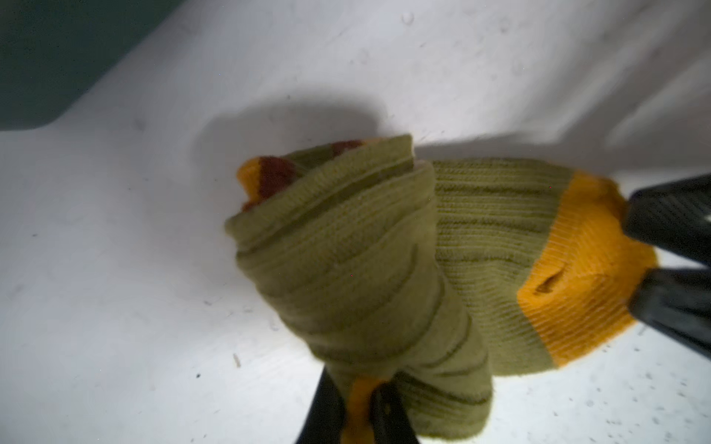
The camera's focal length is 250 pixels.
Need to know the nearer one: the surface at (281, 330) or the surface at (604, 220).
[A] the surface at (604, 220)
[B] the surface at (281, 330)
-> A
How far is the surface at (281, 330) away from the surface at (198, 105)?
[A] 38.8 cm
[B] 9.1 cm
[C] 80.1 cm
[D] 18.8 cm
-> B
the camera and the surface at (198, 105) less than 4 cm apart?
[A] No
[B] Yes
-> A
